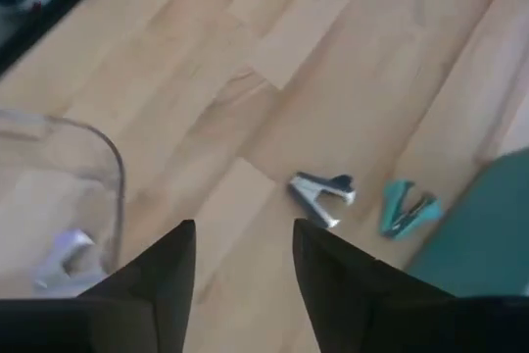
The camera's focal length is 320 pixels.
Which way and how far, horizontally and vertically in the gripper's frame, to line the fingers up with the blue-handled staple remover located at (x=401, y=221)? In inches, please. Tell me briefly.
Go 6.4 in to the right and 3.4 in down.
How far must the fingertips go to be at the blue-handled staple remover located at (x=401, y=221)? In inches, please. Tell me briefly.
9.9 in away.
